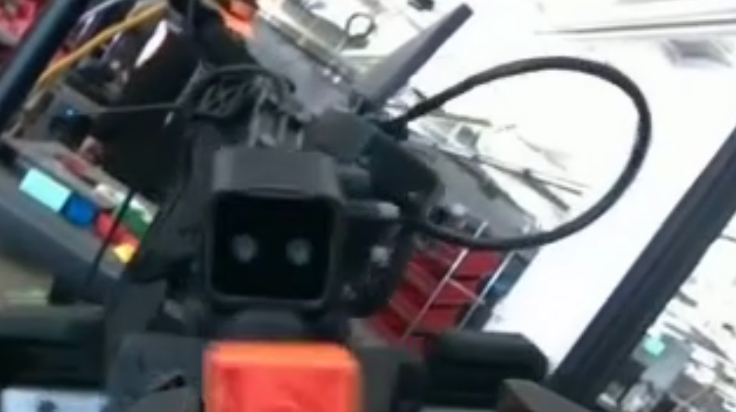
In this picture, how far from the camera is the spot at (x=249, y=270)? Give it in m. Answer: 0.245
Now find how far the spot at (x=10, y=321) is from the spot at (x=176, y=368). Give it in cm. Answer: 5.3
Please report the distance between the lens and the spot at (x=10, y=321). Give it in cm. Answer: 21.8
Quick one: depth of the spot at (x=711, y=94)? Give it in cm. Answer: 403.4
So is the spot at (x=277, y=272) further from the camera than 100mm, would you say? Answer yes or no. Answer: yes
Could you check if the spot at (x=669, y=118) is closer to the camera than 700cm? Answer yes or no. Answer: yes
